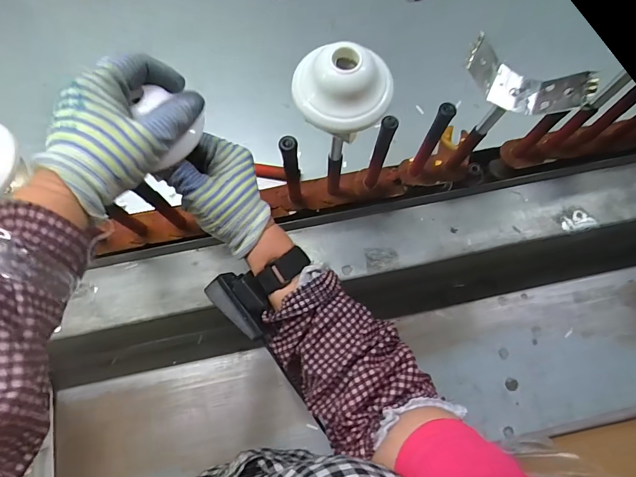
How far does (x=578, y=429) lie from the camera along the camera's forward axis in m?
0.628

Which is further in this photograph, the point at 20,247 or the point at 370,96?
the point at 370,96

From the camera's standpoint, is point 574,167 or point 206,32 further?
point 206,32

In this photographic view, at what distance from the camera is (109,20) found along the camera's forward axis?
750 mm

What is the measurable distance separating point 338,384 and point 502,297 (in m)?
0.463

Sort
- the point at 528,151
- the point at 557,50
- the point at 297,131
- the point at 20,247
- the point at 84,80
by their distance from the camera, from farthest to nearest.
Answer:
the point at 297,131 → the point at 528,151 → the point at 557,50 → the point at 84,80 → the point at 20,247

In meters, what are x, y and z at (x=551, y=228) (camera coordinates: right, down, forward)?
(0.323, -0.014, 0.528)

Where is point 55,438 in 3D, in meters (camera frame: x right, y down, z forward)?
(-0.414, 0.316, 0.604)

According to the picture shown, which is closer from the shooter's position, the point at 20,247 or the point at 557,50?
the point at 20,247

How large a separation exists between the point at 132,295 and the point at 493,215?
50.4 cm

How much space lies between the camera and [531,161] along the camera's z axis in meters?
0.544

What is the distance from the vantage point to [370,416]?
31.6cm

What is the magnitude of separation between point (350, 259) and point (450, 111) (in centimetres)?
22.2

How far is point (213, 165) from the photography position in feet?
1.079

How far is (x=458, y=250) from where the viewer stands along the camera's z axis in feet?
1.691

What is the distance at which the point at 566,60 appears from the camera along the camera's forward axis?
36.8 centimetres

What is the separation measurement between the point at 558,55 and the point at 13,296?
492mm

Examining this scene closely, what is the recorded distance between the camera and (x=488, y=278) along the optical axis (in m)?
0.658

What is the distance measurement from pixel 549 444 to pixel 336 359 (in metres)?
0.423

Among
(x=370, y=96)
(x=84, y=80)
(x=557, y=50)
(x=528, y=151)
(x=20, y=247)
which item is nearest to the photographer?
(x=20, y=247)

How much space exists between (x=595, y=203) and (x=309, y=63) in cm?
47.4

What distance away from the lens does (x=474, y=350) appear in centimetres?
64.9

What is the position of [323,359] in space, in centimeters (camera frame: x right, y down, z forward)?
(0.4, 10.6, 33.5)
